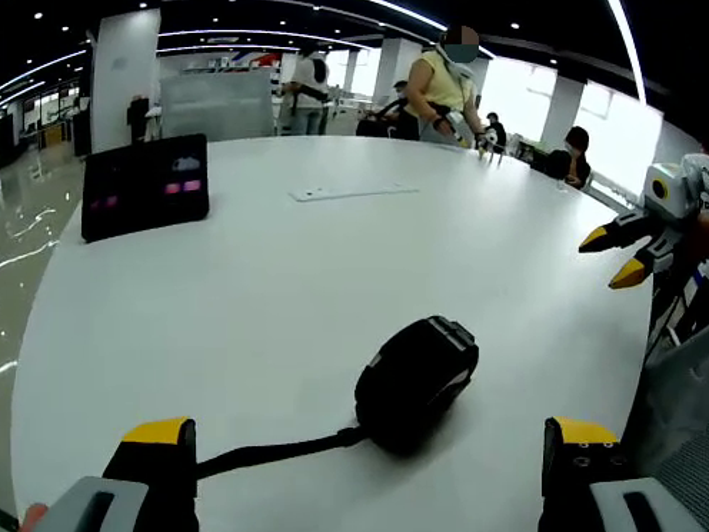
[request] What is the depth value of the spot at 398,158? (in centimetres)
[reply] 100.4 centimetres
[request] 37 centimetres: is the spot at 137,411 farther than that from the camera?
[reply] No
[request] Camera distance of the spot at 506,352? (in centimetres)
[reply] 29.0 centimetres
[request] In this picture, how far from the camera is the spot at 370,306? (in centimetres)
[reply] 32.7 centimetres
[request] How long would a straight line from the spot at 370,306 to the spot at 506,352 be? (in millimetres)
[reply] 160 millimetres
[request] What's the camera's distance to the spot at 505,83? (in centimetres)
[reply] 482.7 centimetres
